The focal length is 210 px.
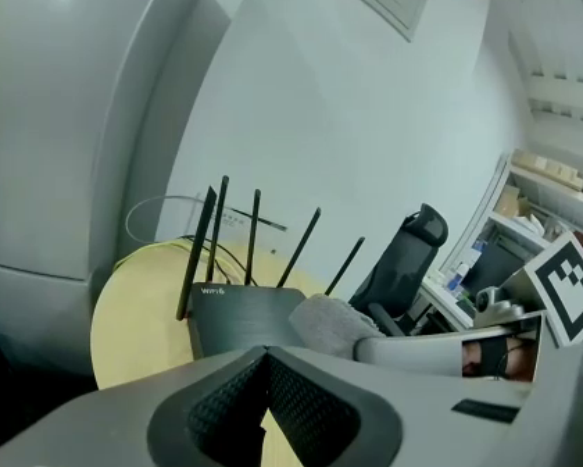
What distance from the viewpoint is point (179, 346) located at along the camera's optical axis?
0.831ft

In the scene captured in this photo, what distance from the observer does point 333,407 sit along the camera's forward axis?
0.179 ft

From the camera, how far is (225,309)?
311 millimetres

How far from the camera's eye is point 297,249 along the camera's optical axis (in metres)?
0.437

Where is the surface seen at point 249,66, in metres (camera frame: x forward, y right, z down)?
(0.475, -0.105, -0.457)

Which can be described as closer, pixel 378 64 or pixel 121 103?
pixel 121 103

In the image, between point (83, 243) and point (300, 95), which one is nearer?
point (83, 243)

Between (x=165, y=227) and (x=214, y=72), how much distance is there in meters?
0.475

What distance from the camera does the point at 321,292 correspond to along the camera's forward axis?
61.7 cm

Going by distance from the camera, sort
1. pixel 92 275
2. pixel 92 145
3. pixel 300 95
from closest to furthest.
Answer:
pixel 92 145
pixel 92 275
pixel 300 95

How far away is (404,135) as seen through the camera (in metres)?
0.729

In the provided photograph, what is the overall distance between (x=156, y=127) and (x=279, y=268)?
2.133 feet

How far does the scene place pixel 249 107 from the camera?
527 millimetres

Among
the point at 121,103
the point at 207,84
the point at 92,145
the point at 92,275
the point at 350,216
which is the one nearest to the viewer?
the point at 92,145

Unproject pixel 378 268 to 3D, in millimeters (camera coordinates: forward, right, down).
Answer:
(1057, 455, 182)

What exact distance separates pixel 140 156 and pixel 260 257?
56.9 cm

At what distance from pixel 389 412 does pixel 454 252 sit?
83.12 inches

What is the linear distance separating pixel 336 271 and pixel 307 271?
0.146m

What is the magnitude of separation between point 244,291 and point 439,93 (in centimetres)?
104.4

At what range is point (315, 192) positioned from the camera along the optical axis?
0.711 metres

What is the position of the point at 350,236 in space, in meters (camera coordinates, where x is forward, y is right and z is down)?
(0.849, 0.242, 0.014)

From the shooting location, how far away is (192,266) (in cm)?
25.8
